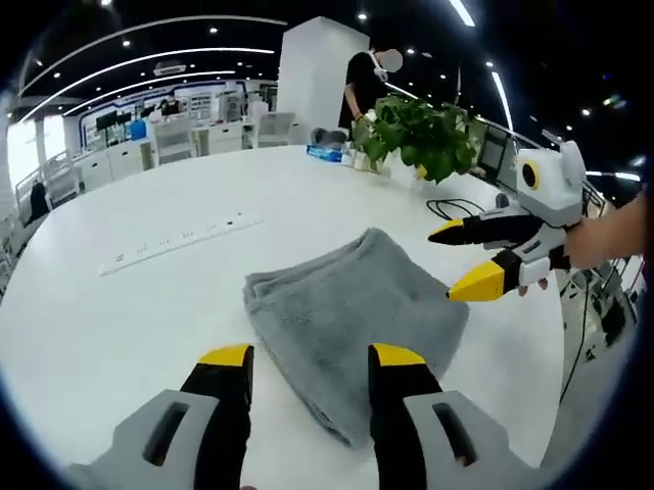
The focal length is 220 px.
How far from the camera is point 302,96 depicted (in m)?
2.695

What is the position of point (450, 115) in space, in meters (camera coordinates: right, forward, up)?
(0.370, 0.447, 0.381)

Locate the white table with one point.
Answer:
(123, 306)

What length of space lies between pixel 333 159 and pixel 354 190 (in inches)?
11.48

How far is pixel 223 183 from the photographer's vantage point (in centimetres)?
49.8

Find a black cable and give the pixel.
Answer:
(460, 207)

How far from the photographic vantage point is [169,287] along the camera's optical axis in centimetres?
21.7

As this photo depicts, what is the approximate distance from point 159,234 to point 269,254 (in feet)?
0.685

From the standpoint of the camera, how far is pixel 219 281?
0.241 metres

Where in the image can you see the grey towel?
(353, 311)

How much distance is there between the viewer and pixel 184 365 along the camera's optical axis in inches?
5.85

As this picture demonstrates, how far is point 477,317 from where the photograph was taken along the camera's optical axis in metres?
0.230

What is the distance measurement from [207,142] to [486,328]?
2694 mm

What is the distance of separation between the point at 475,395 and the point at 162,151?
2.685m

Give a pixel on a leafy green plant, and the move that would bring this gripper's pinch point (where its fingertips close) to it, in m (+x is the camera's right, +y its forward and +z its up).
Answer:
(417, 128), offset (0.264, 0.350, 0.377)

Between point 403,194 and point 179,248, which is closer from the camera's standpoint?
point 179,248

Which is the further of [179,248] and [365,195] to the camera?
[365,195]

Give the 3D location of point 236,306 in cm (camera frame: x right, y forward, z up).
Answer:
(-9.0, 21.5, -6.2)

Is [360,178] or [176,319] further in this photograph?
[360,178]

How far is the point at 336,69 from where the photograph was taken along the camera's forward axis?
2427 mm

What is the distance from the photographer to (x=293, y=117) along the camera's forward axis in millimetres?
2391
